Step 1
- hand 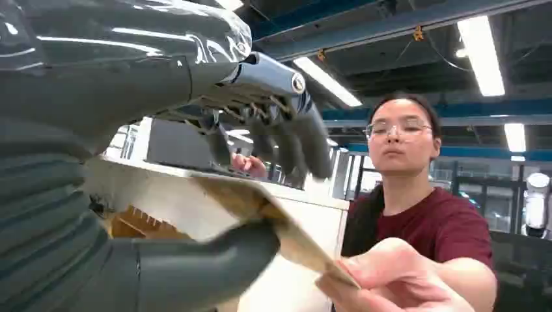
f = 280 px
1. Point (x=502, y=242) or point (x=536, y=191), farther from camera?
point (x=536, y=191)
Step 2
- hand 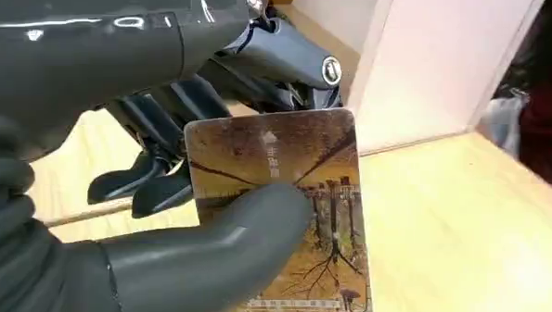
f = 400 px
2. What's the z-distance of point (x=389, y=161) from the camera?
about 378 millimeters
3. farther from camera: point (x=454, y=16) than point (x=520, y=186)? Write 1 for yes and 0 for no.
0
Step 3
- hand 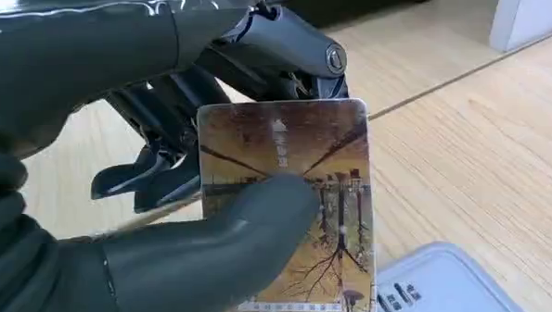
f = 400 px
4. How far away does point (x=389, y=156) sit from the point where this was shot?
about 218 millimeters
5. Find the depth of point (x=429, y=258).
about 141 millimeters
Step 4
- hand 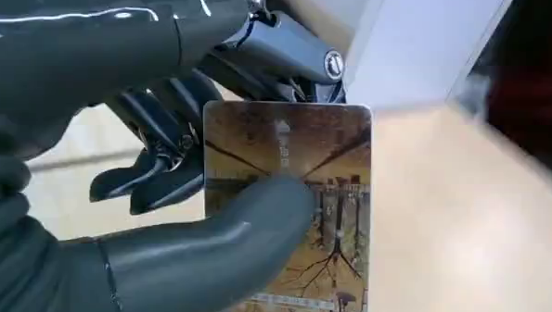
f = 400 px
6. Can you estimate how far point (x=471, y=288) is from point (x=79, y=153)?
about 274 millimeters
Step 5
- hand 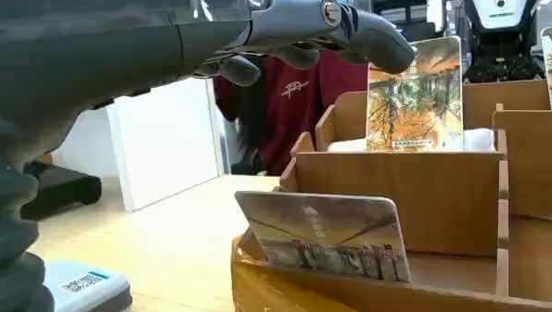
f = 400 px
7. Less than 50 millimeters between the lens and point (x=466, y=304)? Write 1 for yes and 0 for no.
0
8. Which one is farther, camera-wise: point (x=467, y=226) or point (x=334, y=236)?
point (x=467, y=226)
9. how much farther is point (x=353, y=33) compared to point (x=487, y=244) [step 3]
about 167 millimeters
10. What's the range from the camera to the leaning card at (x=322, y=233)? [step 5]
about 119 millimeters
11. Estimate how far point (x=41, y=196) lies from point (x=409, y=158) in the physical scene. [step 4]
about 287 millimeters
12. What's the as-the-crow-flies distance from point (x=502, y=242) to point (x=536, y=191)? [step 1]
about 1001 millimeters
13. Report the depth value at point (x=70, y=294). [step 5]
about 252 millimeters
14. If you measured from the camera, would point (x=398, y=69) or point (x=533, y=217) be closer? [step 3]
point (x=533, y=217)
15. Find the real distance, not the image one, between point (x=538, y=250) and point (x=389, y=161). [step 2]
about 147 millimeters
